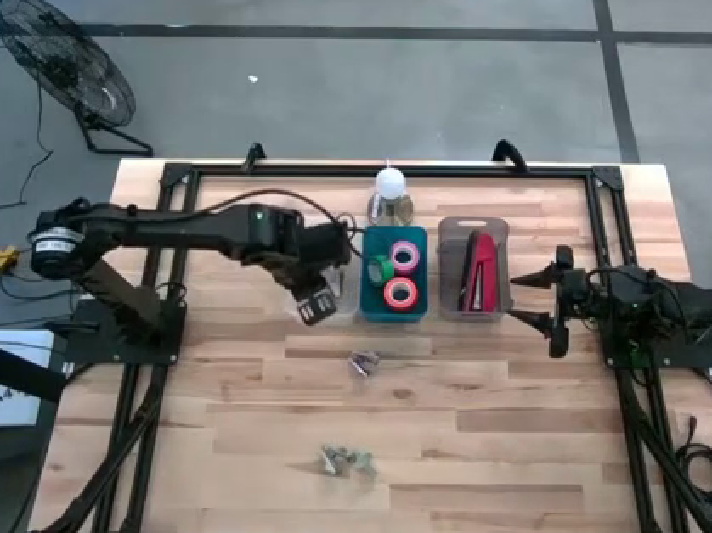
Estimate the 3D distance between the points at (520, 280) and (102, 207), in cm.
65.6
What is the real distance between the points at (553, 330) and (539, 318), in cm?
3.5
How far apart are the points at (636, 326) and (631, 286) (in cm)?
15.4
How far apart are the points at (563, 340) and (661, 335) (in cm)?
19.6
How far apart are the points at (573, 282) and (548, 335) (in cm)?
11.1
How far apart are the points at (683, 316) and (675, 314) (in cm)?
1.3
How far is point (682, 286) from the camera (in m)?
0.857
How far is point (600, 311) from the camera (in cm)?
87.4
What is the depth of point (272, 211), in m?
0.729
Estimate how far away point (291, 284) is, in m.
0.860
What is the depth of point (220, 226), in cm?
69.7
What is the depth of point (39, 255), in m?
0.663
